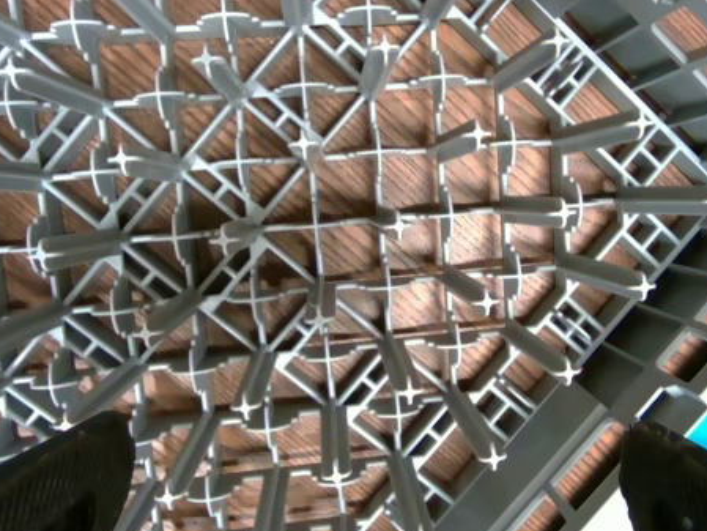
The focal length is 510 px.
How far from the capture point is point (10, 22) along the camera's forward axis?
26.1 centimetres

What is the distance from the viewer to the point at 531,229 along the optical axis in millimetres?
306

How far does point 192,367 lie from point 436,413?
14.5 cm

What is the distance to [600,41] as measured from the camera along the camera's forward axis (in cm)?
28.1

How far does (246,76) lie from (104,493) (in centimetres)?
24.4

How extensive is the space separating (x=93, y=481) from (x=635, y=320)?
0.302 meters

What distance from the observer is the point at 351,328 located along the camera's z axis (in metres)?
0.305

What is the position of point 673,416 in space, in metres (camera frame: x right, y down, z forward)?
(0.154, 0.073, 0.238)

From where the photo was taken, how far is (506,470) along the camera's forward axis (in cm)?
30.2

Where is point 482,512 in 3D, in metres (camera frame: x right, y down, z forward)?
(0.075, 0.143, 0.293)

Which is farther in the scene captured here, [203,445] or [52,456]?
[203,445]

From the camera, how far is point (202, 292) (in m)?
0.296

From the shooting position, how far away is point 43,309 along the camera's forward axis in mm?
281

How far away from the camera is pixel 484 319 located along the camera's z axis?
1.022ft

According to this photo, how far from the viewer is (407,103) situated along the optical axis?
29.2 centimetres

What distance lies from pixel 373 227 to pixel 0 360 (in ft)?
0.723

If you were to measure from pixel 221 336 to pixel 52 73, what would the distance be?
0.535 feet

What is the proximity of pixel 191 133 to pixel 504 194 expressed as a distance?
0.183m

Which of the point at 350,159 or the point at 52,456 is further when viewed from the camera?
the point at 350,159

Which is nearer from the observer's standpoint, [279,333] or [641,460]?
[641,460]

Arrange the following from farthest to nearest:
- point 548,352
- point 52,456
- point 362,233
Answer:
point 362,233
point 548,352
point 52,456

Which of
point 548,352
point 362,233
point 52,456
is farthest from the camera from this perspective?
point 362,233

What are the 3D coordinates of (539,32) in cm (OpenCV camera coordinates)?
(11.0, -13.8, 29.4)
